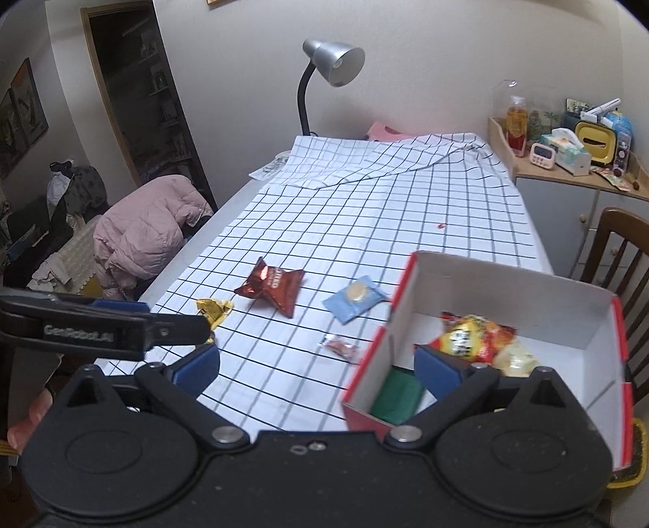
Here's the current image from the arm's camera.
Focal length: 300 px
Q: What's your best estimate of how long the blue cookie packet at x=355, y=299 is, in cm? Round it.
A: 8 cm
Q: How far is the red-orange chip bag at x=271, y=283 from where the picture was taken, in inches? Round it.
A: 18 in
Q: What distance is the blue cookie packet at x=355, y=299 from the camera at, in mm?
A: 447 mm
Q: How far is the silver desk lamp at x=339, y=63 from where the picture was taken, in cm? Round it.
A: 65 cm
